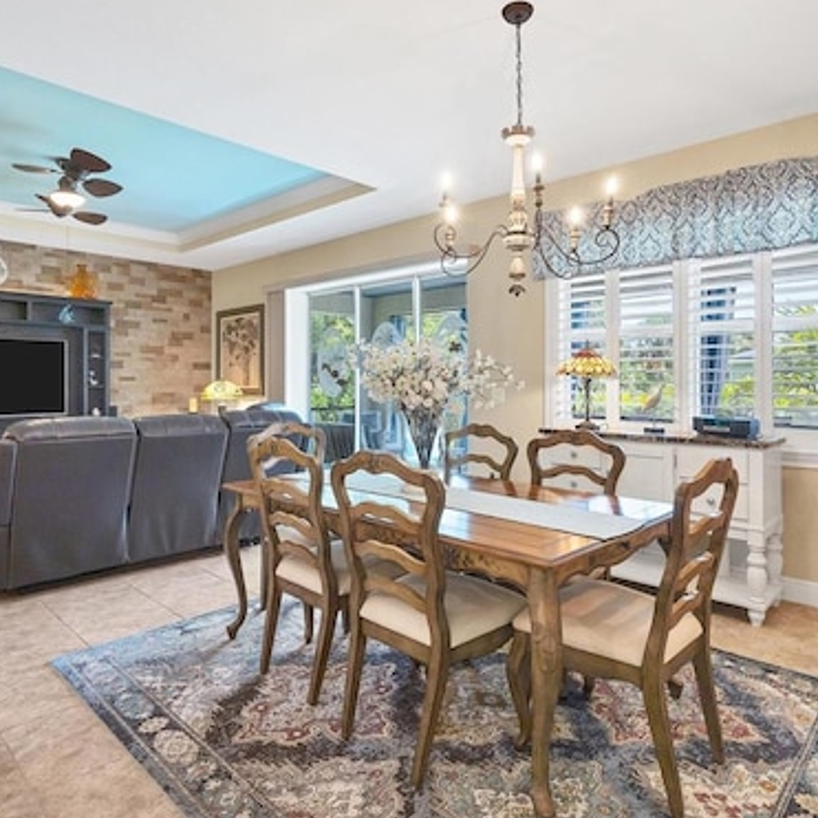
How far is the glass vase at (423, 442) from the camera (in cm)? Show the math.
Edge pixels: (421, 406), (421, 468)
Actual size ~ 26.3 cm
Apparent size = 468 - 406 = 62 px
Focal length ~ 610 px
Distance = focal length * actual size / apparent size = 610 * 26.3 / 62 = 258.8 cm
